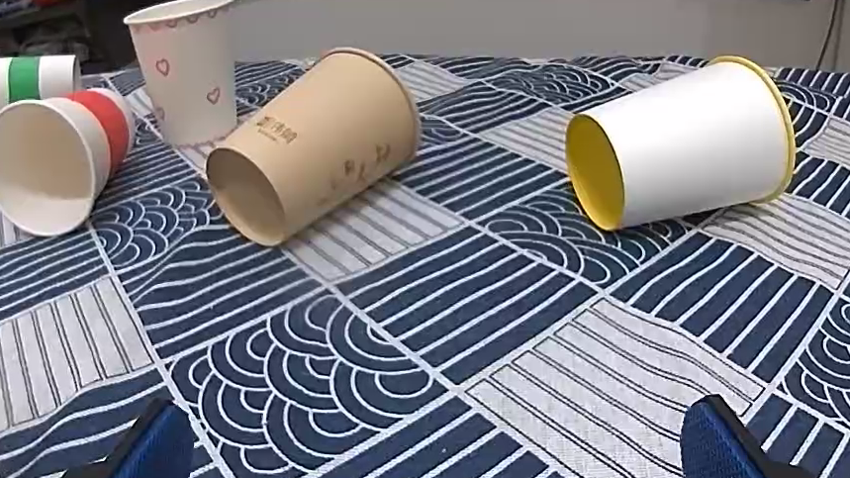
(1) How long would the brown paper cup @ (339, 126) be if I held it up to a ruler? A rough figure will do. Use a full sentence.
Solution: The span of the brown paper cup @ (339, 126) along its longest direction is 10 centimetres.
(2) Judging by the image, how wide do you think the brown paper cup @ (339, 126) is? A rough figure will do. Use a full sentence.
Solution: A gripper closing on the brown paper cup @ (339, 126) needs an opening of about 6 centimetres.
